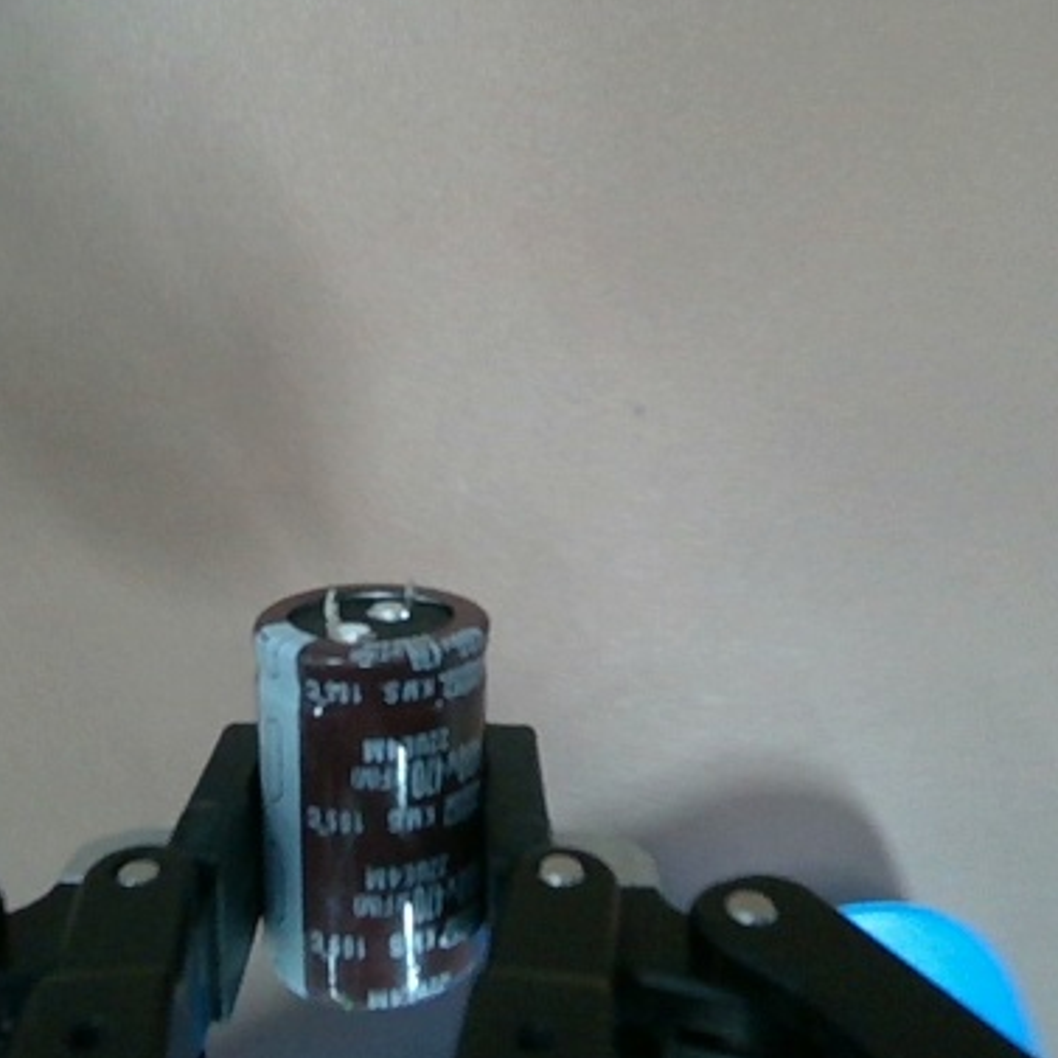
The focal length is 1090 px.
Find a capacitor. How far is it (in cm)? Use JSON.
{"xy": [374, 801], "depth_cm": 12.9}
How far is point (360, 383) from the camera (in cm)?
21.6
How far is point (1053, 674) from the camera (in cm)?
24.9
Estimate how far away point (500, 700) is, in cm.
23.1
